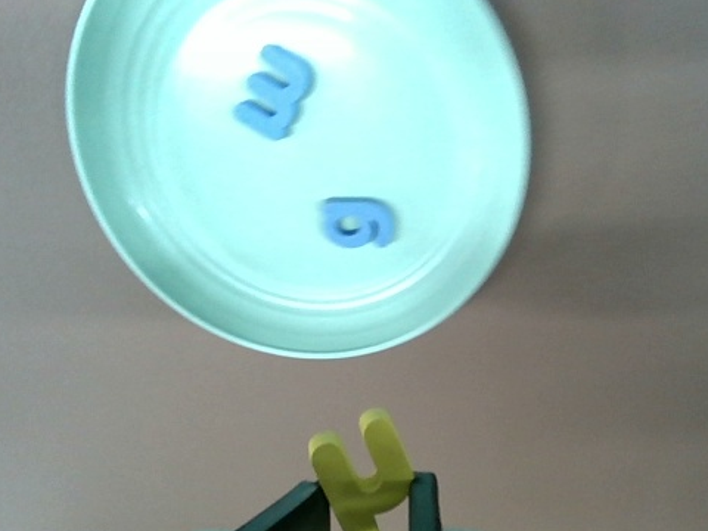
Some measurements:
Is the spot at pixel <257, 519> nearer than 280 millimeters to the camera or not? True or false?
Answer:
True
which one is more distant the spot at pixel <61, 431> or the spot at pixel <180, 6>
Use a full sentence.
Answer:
Of the spot at pixel <61, 431> and the spot at pixel <180, 6>, the one with the larger depth is the spot at pixel <61, 431>.
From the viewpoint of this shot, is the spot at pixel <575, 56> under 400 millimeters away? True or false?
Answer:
True
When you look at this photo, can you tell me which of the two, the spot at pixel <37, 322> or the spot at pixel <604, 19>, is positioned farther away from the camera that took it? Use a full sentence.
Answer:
Between the spot at pixel <37, 322> and the spot at pixel <604, 19>, the object deeper in the scene is the spot at pixel <37, 322>.
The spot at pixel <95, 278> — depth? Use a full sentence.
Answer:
Seen from the camera, the spot at pixel <95, 278> lies at a depth of 327 millimeters.
